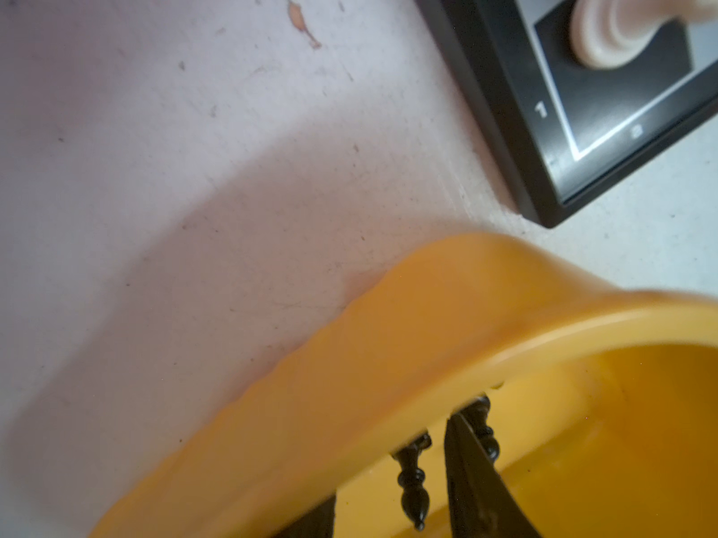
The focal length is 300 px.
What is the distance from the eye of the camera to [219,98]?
8.3 cm

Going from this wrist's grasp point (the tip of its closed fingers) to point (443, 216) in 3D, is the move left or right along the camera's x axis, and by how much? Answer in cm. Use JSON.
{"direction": "right", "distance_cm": 1.9}

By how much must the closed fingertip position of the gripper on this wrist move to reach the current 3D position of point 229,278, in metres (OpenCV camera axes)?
(-0.051, -0.047, 0.010)

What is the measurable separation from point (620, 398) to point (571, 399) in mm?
19

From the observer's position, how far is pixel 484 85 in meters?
0.068

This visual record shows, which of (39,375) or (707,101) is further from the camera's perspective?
(39,375)

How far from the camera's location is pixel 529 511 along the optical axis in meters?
0.142

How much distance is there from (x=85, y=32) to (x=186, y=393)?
0.351 feet

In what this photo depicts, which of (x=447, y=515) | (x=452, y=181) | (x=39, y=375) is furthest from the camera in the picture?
(x=447, y=515)

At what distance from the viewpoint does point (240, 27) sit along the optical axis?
0.251ft

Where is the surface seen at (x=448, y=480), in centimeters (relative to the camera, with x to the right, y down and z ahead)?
(2.3, 5.0, 7.5)

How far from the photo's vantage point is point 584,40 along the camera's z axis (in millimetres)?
59

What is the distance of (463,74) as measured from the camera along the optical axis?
0.239ft

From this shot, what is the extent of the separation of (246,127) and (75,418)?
12.4 centimetres

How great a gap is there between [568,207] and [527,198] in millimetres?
12

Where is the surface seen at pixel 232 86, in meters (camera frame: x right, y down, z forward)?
(-0.033, -0.045, 0.082)

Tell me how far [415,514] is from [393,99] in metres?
0.121

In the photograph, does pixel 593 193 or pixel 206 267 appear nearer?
pixel 593 193

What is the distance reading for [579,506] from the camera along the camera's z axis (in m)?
0.129

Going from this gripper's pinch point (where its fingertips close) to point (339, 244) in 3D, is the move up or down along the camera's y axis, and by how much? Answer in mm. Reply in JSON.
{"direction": "up", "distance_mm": 57}

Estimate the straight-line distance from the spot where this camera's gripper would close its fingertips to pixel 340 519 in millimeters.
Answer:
97

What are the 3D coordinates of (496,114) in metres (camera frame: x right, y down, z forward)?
(0.034, -0.036, 0.071)

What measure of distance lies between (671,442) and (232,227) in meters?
0.168

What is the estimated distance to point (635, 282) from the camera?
0.358 ft

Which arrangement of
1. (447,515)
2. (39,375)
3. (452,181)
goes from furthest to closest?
(447,515)
(39,375)
(452,181)

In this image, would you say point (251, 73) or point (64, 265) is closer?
point (251, 73)

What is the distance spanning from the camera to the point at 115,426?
12.8 centimetres
